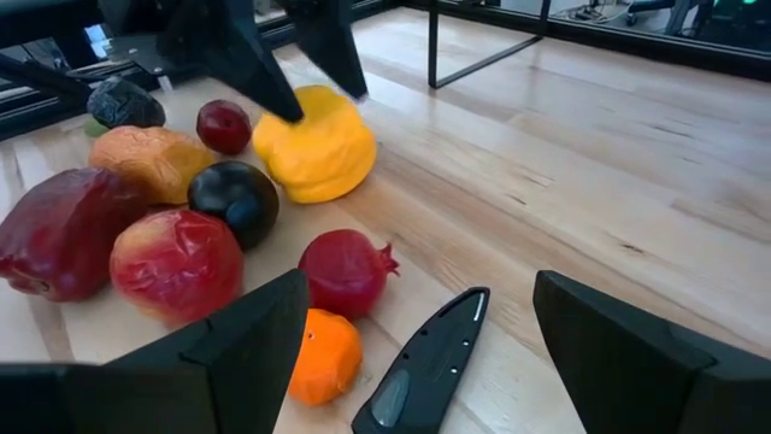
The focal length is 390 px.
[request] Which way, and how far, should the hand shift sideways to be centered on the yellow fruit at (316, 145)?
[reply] 56mm to the left
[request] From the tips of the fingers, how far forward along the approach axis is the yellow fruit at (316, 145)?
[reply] 159mm
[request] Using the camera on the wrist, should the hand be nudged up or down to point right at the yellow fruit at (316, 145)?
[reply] Up
